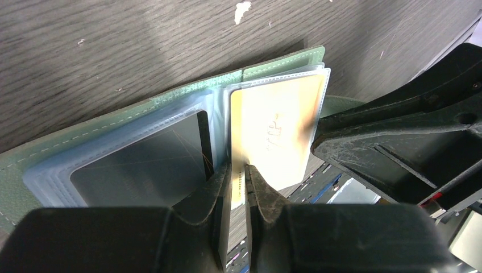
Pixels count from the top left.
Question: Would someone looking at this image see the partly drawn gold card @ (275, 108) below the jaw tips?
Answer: No.

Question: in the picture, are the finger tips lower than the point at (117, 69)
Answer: Yes.

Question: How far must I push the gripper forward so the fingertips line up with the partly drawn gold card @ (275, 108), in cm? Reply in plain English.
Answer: Along the gripper's pointing direction, the partly drawn gold card lies ahead of the fingertips by 1.9 centimetres.

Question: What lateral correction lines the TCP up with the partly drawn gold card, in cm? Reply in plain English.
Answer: Compared with the fingertips, the partly drawn gold card sits off to the side by 2.2 centimetres right.

